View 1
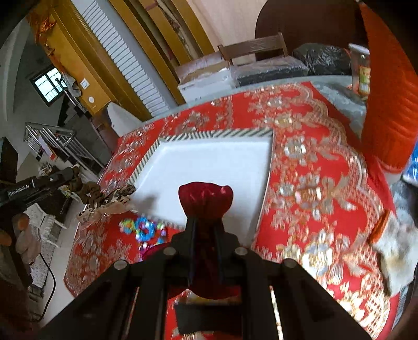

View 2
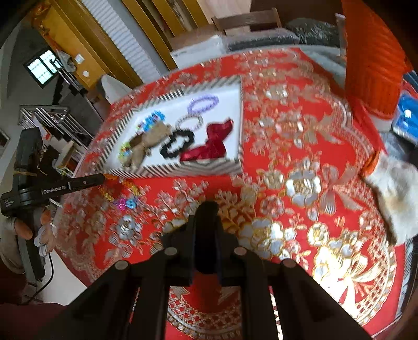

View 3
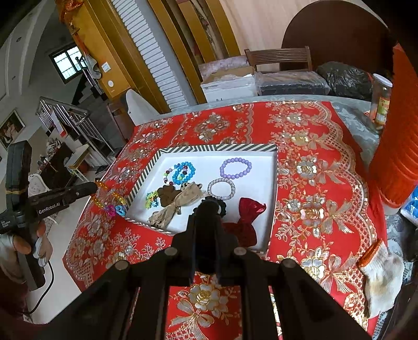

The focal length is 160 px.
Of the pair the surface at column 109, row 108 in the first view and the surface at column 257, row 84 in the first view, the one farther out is the surface at column 109, row 108 in the first view.
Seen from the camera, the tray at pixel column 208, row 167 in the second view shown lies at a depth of 0.205 m.
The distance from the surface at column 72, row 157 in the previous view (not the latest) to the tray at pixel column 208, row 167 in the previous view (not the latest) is 3.440 m.
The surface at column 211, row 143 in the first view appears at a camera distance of 0.377 m.
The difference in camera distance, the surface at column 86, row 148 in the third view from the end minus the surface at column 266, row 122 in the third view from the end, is 1.549 m.
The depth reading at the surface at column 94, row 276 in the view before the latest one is 0.213 m.
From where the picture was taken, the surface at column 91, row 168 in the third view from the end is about 2.088 m away.
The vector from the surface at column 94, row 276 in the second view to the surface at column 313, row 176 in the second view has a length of 0.397 m.
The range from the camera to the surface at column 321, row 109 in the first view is 0.296 m.
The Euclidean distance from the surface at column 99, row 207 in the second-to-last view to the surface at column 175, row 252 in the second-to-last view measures 0.310 m.
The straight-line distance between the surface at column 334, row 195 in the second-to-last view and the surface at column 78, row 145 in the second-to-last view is 2.897 m.
